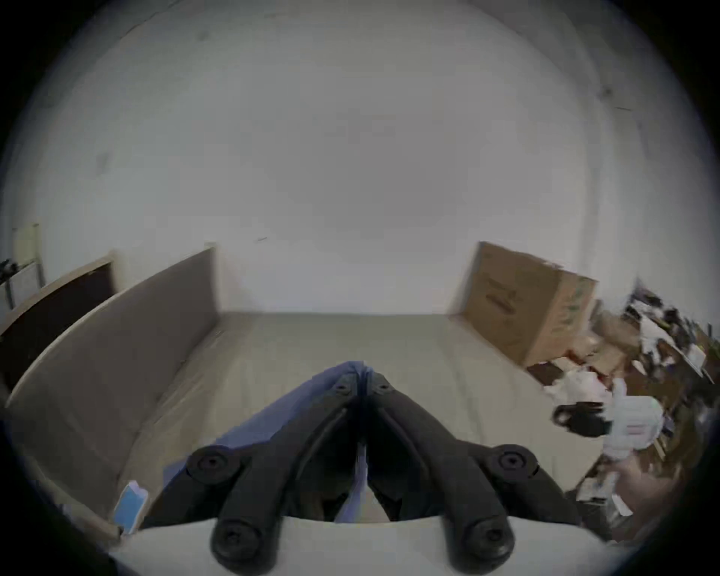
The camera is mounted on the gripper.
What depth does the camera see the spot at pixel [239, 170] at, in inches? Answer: 32.6 inches.
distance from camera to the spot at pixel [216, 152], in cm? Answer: 76.5 centimetres.
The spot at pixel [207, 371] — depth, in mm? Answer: 649 millimetres.
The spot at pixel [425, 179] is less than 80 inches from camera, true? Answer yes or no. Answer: Yes.
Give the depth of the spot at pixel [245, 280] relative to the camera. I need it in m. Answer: 1.020 metres.
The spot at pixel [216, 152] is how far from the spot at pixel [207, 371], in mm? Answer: 1018 millimetres.
